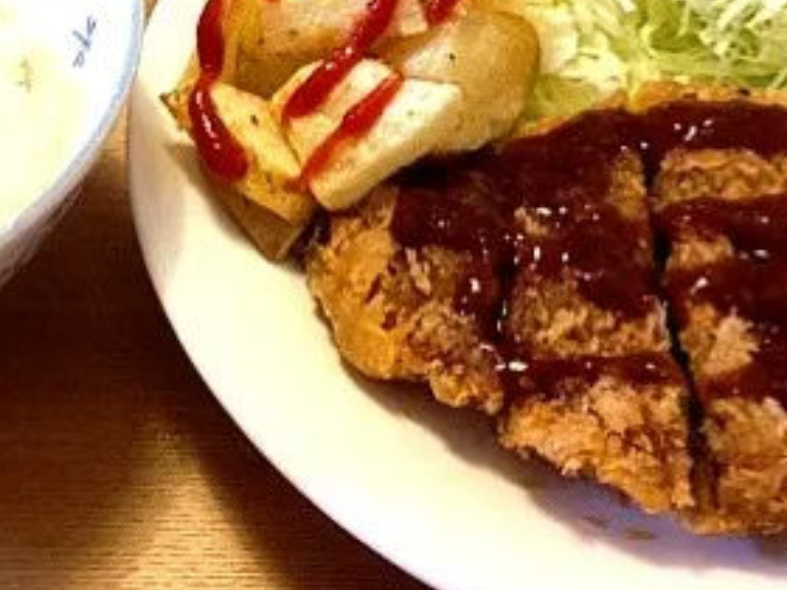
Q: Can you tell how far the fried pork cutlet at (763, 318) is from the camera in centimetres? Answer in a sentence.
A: I'd estimate 38 cm.
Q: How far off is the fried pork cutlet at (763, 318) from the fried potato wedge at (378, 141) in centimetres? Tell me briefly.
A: Around 7 cm, point to point.
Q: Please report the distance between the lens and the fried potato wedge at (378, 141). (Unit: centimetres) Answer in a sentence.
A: That's 40 cm.
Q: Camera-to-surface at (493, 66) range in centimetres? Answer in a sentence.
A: It's about 41 cm away.
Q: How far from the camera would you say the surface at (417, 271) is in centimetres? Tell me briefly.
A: Somewhere near 39 cm.
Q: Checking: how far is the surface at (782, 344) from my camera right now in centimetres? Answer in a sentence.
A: The depth is 38 cm.
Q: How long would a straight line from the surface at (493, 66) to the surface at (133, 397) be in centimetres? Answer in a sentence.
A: It comes to 9 cm.
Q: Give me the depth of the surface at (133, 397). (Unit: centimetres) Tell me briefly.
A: Depth: 41 cm.
